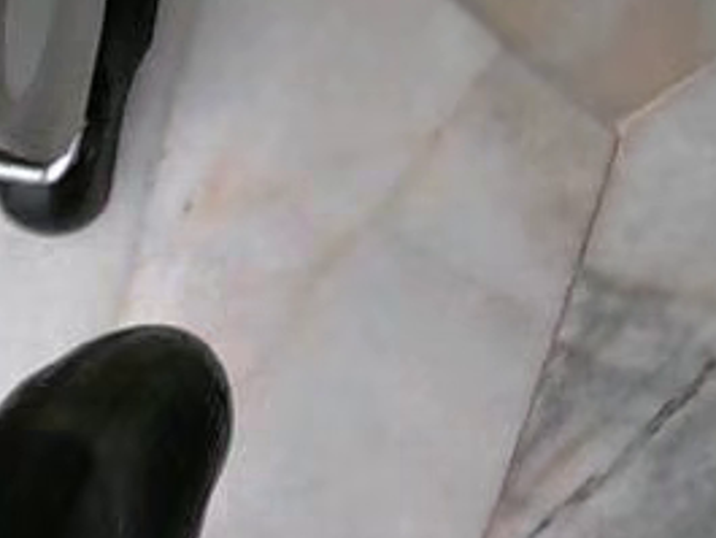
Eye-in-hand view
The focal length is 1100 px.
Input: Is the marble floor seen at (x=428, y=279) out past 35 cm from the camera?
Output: yes
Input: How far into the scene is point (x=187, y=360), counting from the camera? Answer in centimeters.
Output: Maybe 9.8 cm.
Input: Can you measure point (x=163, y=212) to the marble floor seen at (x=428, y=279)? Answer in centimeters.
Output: It comes to 15.1 cm.
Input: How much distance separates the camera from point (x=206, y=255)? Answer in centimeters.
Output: It's about 61.1 cm away.
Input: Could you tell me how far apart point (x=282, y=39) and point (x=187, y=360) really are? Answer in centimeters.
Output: Roughly 50.3 cm.
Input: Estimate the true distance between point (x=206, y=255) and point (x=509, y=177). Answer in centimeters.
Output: 17.3 cm or so.
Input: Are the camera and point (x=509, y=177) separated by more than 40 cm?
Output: yes
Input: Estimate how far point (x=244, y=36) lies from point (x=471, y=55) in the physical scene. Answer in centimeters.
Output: roughly 11.9 cm
